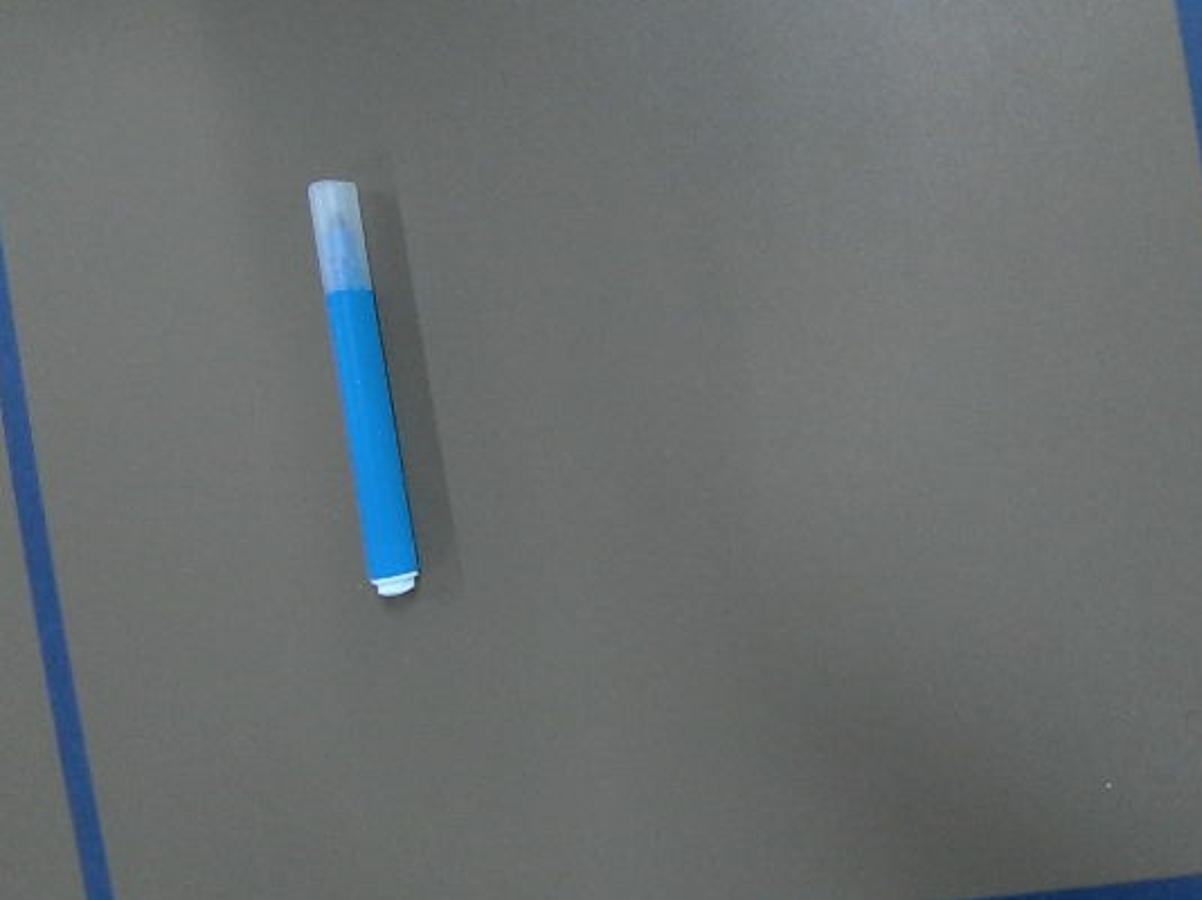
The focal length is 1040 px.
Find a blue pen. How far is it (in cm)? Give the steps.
Position in the image: (392, 561)
Edges: (331, 182), (397, 595)
Size in pixels = √((397 - 331)² + (595 - 182)²) = 418 px
Physical size ≈ 13.4 cm
Distance = focal length × physical size / size in pixels = 1040 × 13.4 / 418 = 33.3 cm
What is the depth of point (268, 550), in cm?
34.6
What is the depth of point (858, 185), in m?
0.321
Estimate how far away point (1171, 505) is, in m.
0.310
